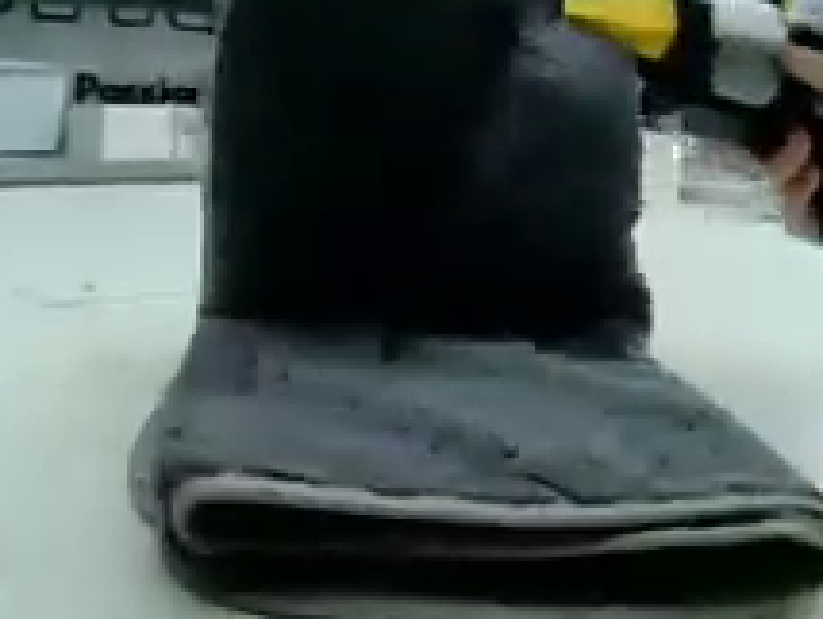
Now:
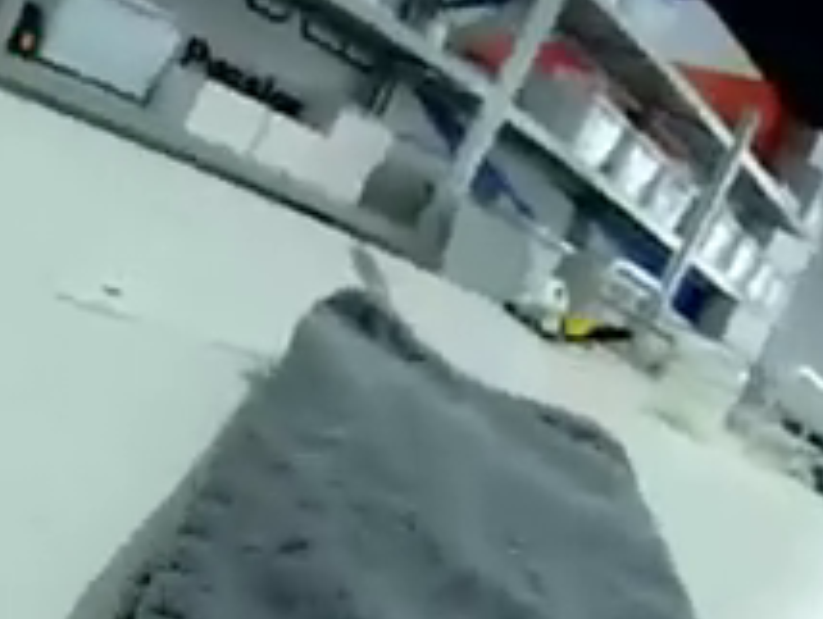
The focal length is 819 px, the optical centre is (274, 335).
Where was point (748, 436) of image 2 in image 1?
[704, 201]
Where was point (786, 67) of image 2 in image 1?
out of view
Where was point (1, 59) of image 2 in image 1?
out of view
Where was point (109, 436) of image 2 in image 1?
[113, 366]
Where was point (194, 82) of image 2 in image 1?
[95, 114]
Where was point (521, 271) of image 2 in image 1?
hidden
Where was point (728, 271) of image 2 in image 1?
hidden
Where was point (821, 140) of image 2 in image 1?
out of view
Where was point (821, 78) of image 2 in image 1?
out of view
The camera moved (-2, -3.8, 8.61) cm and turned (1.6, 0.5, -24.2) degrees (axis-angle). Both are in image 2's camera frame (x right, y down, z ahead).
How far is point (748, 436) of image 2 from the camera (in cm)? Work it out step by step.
In image 1: (704, 201)
Lens distortion: too large to triangulate
Estimated depth ≈ 118.0 cm
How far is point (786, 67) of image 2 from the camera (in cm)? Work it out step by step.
In image 1: out of view, so can't triangulate
Estimated depth ≈ 402.5 cm
